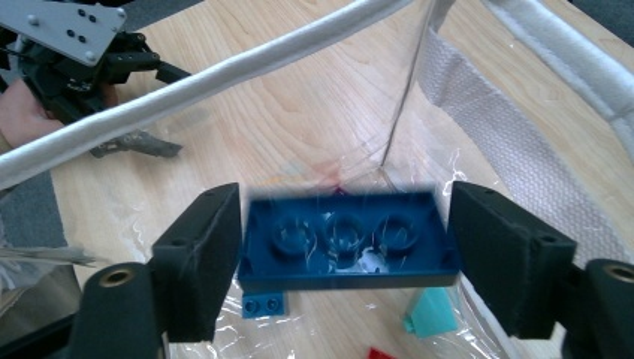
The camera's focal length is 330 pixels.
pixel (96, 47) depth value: 24.4 centimeters
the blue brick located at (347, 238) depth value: 9.6 centimeters
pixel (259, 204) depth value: 10.1 centimeters
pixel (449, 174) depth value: 30.3 centimeters
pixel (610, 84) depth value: 9.4 centimeters
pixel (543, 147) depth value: 14.1 centimeters
